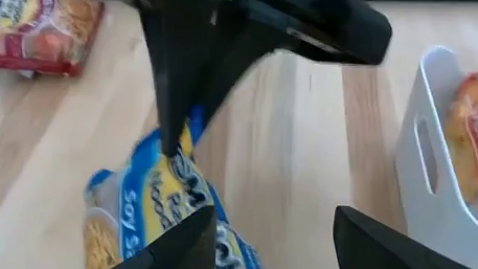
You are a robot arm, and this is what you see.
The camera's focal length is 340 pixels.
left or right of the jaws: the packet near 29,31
Left.
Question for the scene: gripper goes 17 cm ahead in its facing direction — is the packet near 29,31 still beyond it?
Yes.
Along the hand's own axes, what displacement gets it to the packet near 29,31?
Left 21.5 cm, up 6.0 cm, forward 24.5 cm.
